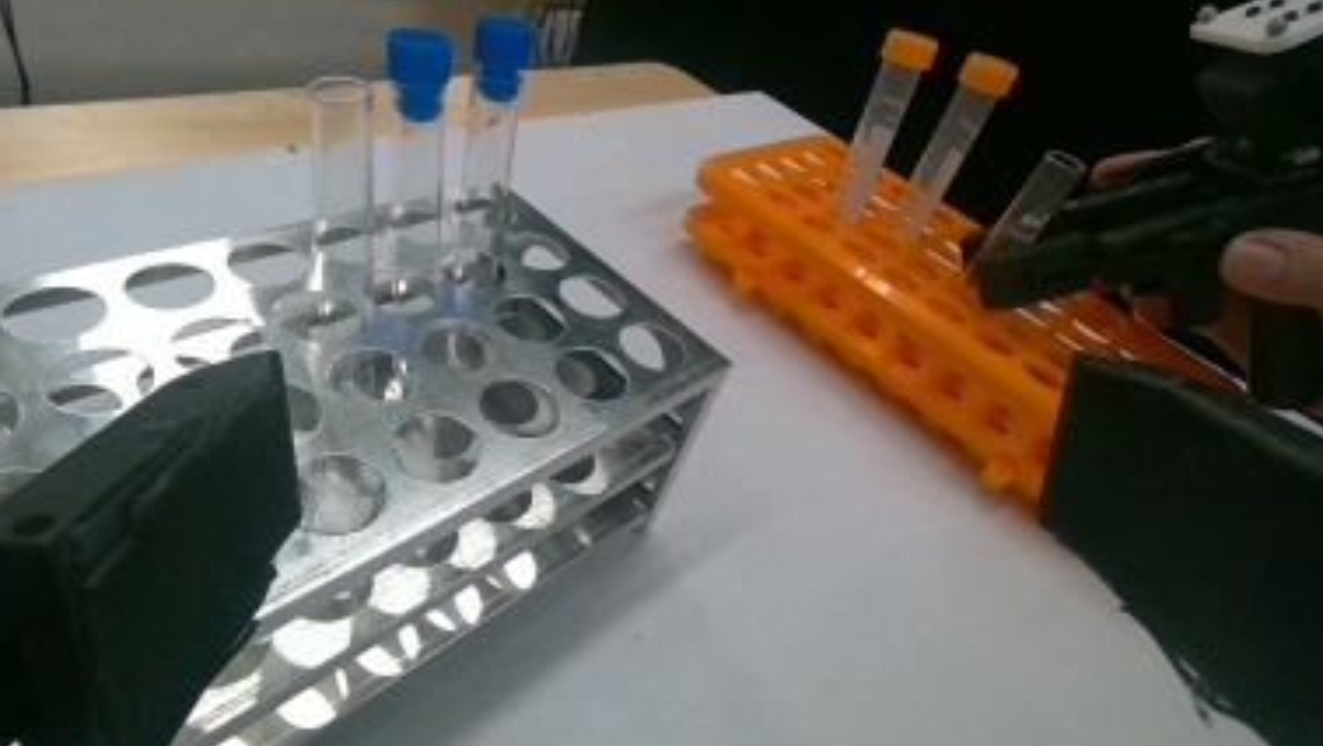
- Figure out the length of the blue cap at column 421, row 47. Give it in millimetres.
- around 21 mm
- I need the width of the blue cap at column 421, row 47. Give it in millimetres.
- around 15 mm
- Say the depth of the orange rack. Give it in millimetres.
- around 300 mm
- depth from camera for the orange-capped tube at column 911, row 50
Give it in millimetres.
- around 314 mm
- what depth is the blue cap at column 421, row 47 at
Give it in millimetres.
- around 183 mm
